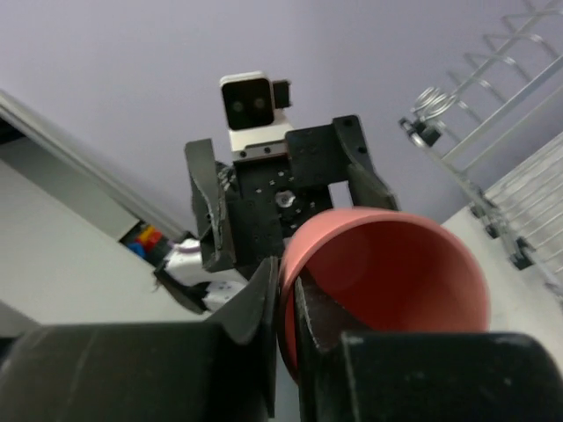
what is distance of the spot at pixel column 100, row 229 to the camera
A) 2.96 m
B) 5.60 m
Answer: A) 2.96 m
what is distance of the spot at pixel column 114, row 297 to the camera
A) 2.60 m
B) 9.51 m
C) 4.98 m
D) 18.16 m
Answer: A) 2.60 m
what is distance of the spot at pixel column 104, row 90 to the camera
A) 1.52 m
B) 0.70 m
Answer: B) 0.70 m
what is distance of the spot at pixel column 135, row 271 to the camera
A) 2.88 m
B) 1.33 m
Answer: A) 2.88 m
